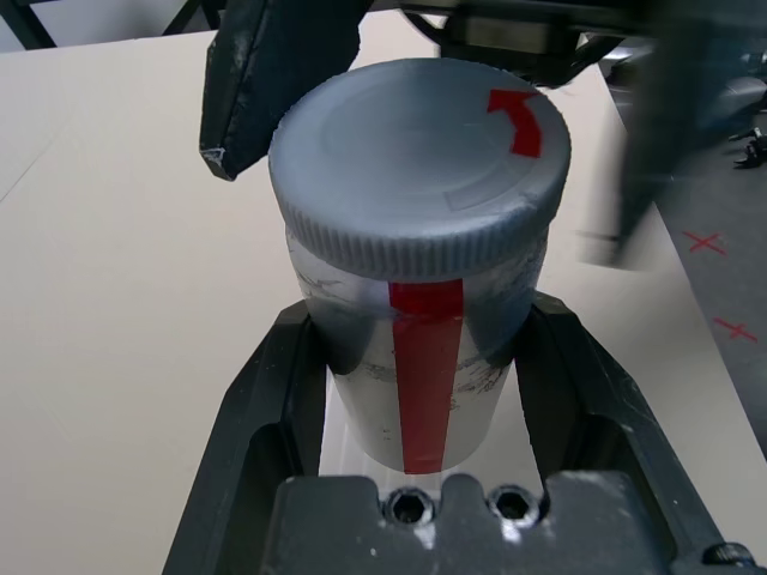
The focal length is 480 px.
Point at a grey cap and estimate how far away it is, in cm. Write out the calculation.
Location: (420, 170)
Opposite edges: (270, 170), (566, 170)
Size in the image = 566 - 270 = 296 px
True size ≈ 4.6 cm
Depth = focal length · true size / size in the image = 480 · 4.6 / 296 = 7.5 cm
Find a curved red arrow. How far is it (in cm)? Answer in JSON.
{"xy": [509, 101], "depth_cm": 7.9}
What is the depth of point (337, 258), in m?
0.072
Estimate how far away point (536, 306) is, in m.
0.105
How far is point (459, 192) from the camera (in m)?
0.068
